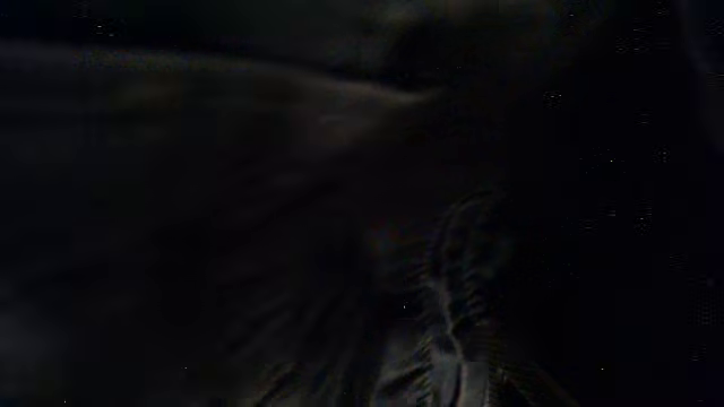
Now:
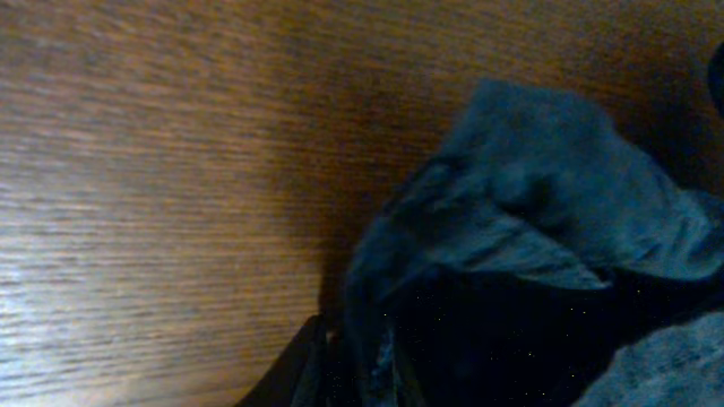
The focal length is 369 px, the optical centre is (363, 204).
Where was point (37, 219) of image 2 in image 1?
out of view
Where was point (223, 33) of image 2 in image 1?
out of view
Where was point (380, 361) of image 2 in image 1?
on the gripper
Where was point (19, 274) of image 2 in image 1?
out of view
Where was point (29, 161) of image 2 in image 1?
out of view
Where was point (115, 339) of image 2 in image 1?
out of view
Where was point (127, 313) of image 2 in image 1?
out of view
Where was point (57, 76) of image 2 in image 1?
out of view
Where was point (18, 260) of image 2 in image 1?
out of view
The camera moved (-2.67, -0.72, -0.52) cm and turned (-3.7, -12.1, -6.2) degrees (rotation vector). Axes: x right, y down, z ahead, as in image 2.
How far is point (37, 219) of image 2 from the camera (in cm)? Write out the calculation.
Same point in image 1: out of view, so can't triangulate
Estimated depth ≈ 6.8 cm
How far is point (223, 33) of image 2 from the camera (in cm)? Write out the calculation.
Same point in image 1: out of view, so can't triangulate
Estimated depth ≈ 6.7 cm
